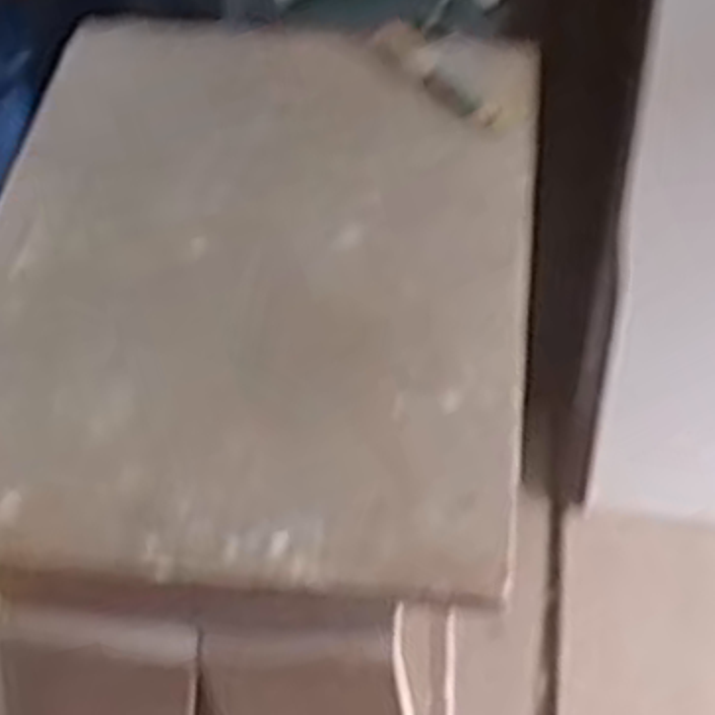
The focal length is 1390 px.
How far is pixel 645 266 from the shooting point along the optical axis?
4.485 feet

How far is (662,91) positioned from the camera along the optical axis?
127.7cm

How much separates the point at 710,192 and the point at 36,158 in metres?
0.65

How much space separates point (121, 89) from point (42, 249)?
182mm

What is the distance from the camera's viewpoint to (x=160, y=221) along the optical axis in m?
1.07

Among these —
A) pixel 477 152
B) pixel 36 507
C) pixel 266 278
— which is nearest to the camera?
pixel 36 507

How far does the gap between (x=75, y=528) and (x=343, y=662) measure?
0.22 m

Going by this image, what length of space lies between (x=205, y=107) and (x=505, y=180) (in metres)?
0.25

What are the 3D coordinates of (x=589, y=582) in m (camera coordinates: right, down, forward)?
(0.243, 0.234, 1.446)

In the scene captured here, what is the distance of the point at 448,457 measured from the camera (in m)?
0.92

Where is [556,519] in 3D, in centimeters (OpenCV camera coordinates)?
(22.2, 18.0, 154.8)

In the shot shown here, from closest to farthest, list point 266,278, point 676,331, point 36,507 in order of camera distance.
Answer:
point 36,507
point 266,278
point 676,331

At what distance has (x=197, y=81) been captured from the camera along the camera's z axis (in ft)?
3.85

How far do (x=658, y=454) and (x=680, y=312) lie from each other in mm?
165

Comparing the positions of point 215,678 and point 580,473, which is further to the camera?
point 580,473

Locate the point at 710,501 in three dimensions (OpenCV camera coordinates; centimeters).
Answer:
(38.3, 15.6, 150.4)

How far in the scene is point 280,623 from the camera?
95.3cm

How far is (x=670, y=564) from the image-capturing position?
1.47m

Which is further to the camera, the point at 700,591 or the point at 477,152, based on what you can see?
the point at 700,591

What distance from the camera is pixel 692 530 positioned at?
1509 mm

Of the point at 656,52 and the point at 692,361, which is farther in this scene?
the point at 692,361

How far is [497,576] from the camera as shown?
2.777 feet

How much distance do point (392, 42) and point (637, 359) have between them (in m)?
0.41
